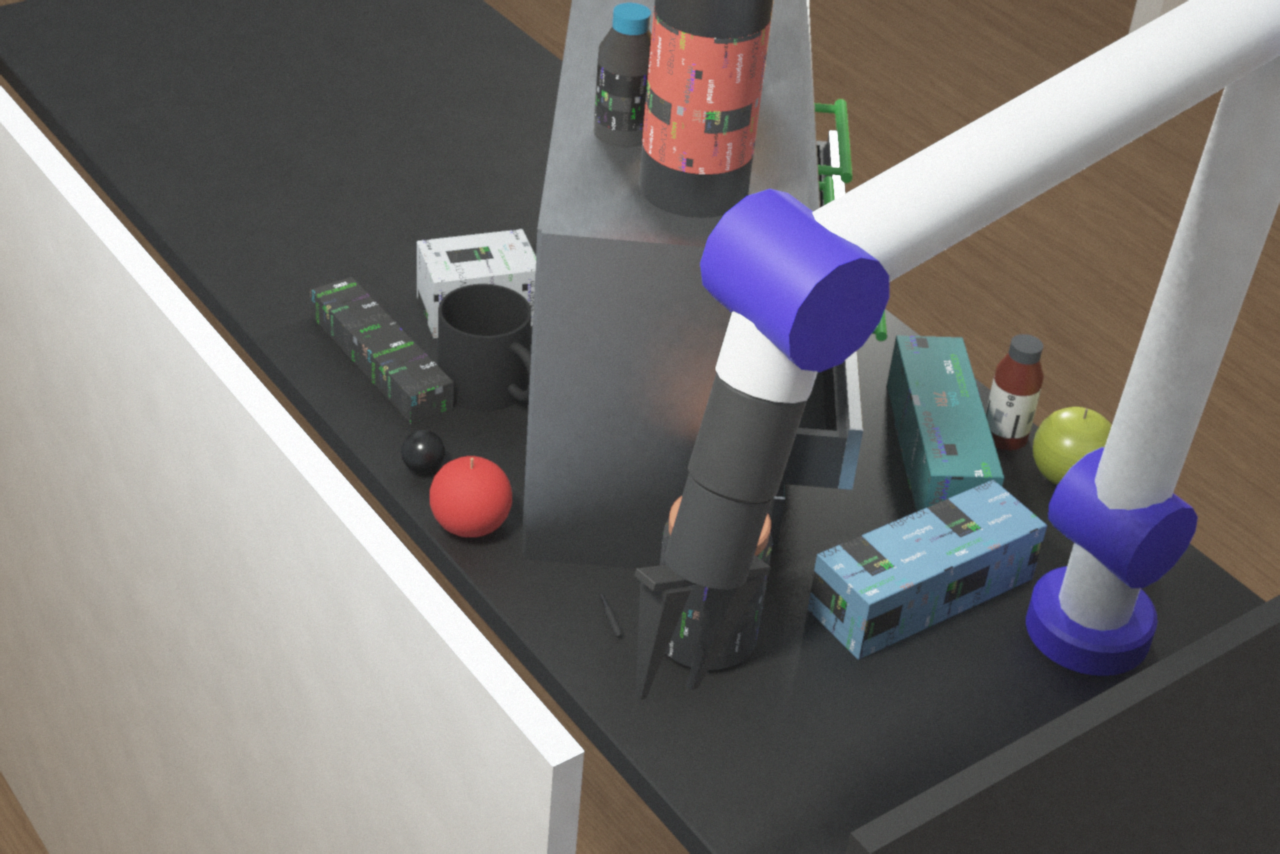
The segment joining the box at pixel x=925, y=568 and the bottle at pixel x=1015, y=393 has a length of 0.27 m.
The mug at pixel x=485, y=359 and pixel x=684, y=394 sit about 0.30 m from each other.
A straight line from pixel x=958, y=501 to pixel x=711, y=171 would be 0.40 m long.
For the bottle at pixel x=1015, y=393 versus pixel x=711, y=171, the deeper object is the bottle at pixel x=1015, y=393.
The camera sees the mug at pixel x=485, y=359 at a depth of 1.82 m.
